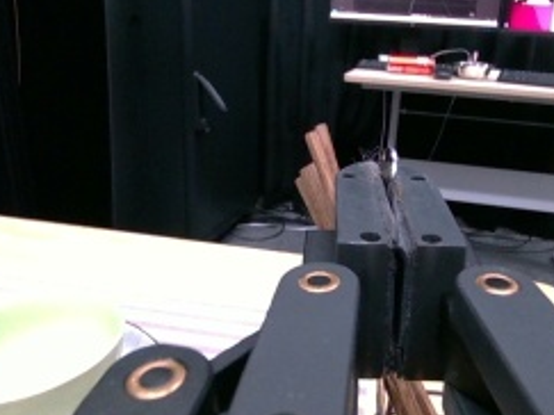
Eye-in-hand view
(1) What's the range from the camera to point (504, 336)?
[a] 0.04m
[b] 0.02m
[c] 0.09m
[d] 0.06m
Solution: d
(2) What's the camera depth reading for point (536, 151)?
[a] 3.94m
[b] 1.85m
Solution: b
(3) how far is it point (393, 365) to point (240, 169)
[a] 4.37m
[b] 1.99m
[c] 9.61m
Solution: b
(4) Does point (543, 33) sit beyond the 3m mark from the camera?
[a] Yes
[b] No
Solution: b
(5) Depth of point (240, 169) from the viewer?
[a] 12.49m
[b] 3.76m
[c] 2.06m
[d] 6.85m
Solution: c
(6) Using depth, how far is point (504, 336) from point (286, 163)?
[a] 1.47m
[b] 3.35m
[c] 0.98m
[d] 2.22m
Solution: d
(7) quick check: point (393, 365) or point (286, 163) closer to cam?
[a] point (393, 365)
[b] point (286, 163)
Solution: a
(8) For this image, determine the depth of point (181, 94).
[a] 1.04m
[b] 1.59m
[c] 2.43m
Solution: b
